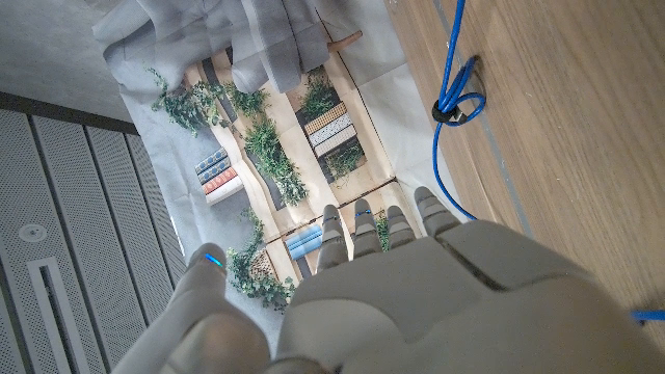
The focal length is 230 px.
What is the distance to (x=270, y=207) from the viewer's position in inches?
29.51

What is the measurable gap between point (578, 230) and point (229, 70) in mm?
805

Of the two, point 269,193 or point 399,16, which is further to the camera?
point 269,193

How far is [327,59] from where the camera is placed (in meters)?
0.660

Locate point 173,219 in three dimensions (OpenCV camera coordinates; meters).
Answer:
(-0.543, 0.083, 0.808)

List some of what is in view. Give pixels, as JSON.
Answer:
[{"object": "cable", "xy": [449, 62]}]

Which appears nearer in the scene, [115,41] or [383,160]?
[383,160]

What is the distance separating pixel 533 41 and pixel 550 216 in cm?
17.9

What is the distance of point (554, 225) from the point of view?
0.268 meters

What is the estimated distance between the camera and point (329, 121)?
66.0 cm

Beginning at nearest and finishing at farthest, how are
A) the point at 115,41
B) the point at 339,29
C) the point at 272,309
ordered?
the point at 339,29
the point at 272,309
the point at 115,41

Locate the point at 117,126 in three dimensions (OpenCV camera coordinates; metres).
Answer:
(-1.401, -0.415, 1.540)

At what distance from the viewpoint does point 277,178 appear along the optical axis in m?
0.727

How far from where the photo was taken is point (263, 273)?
745 millimetres

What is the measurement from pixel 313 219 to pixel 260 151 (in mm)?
255

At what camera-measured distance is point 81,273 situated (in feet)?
3.579

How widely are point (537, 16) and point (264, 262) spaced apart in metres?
0.753

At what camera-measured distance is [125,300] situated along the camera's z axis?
1.213m
